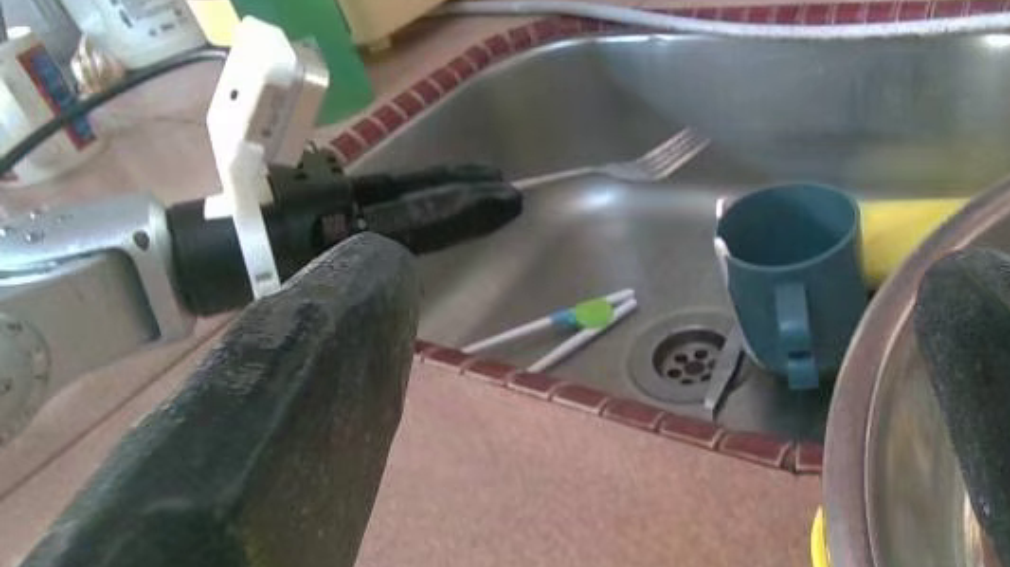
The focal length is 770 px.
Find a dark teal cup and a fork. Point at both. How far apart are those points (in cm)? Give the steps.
Dark teal cup: pixel (789, 236), depth: about 44.8 cm
Fork: pixel (671, 154), depth: about 58.2 cm
Gap in the image plane: about 8.4 cm
Depth gap = 58.2 - 44.8 = 13.4 cm
Straight-line distance = sqrt(gap in the image plane^2 + depth gap^2) = sqrt(8.4^2 + 13.4^2) = 15.8 cm
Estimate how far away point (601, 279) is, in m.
0.569
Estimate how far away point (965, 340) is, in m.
0.088
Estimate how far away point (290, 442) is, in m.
0.063
